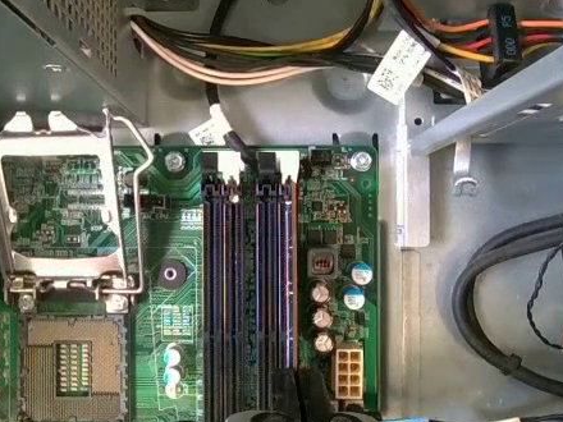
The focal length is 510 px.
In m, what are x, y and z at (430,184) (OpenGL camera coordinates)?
(0.061, 0.011, -0.212)

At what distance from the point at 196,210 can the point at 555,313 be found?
15.4cm

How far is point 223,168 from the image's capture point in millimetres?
181

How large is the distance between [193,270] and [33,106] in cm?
8.0

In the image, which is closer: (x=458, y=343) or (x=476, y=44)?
(x=476, y=44)

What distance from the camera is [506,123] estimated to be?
0.537ft

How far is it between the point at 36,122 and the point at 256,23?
0.311 feet

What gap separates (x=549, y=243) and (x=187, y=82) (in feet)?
0.511

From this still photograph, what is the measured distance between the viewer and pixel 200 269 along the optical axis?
0.194 metres

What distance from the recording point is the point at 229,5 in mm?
207

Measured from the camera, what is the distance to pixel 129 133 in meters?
0.181

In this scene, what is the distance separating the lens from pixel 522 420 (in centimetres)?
19.9

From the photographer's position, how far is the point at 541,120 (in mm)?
160

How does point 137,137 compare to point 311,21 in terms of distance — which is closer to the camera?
point 137,137

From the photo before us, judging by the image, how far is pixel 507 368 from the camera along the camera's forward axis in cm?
19.8

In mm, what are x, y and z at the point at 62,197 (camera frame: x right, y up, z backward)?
(-85, 5, -192)

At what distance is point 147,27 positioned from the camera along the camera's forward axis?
18.3 centimetres

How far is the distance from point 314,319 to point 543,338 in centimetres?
8.9

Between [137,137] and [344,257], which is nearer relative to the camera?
[137,137]

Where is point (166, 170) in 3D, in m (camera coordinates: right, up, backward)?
(-0.044, 0.015, -0.194)

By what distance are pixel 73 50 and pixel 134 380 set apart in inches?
4.91
